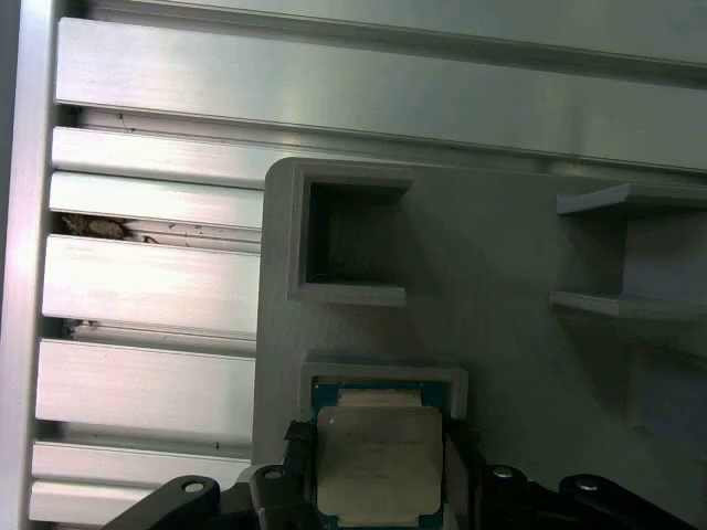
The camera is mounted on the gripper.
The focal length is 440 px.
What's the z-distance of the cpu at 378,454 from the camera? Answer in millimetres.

Estimated at 141 mm.

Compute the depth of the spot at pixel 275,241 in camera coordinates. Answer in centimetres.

Somewhere near 15.8 cm.

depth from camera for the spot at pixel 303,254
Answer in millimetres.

It's roughly 121 mm from the lens.

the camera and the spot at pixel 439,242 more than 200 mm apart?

No

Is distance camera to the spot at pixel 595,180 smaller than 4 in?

No

